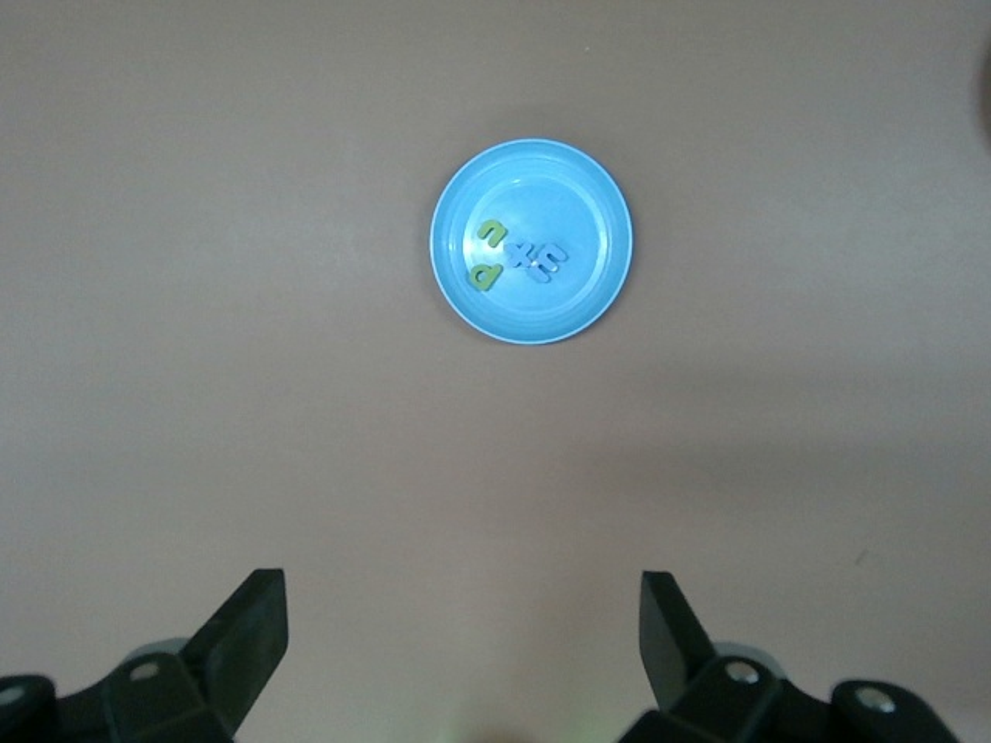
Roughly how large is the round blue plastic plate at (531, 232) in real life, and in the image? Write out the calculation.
True size ≈ 19.7 cm
Edge pixels: (531, 140), (531, 342)
Size in pixels = 342 − 140 = 202 px
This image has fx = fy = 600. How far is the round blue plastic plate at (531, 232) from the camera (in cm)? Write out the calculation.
Distance = focal length × true size / size in pixels = 600 × 19.7 / 202 = 58.5 cm
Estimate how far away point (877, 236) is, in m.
0.594
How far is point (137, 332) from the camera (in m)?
0.653
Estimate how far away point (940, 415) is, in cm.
61.4
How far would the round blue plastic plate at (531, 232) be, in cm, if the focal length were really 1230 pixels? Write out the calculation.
Distance = focal length × true size / size in pixels = 1230 × 19.7 / 202 = 120.0 cm
